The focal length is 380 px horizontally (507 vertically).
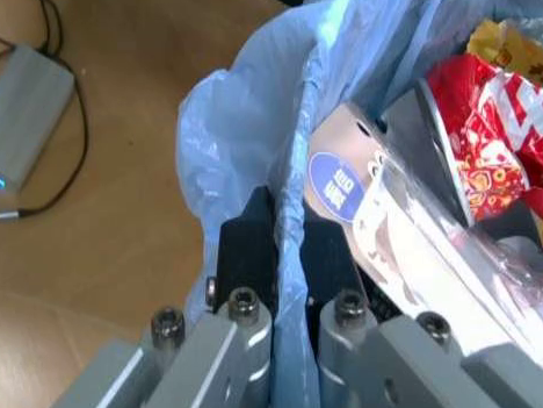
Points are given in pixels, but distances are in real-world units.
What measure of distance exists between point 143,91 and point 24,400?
618 mm

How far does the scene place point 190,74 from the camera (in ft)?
3.593

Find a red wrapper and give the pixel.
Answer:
[526, 131]

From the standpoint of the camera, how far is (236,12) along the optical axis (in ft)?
4.099

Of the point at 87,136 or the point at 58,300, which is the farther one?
the point at 87,136

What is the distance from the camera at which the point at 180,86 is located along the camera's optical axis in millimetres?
1066

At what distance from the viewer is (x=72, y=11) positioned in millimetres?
994

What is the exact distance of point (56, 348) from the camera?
2.435 ft

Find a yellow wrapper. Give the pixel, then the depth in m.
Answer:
(508,52), 0.230 m

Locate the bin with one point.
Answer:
(237, 127)

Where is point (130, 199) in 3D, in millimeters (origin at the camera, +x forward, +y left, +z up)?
(905, 343, 8)

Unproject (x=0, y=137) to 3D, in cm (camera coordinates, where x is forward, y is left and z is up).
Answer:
(78.0, 58.5, 10.7)

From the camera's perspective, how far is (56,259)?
792mm

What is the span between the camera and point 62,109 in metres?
0.869

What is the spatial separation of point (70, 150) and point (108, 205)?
0.136m

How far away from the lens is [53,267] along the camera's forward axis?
78.5cm

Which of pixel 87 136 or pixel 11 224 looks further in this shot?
pixel 87 136

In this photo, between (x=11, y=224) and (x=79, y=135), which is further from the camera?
(x=79, y=135)

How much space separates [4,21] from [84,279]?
1.766 feet

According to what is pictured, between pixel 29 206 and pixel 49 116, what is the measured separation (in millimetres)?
161
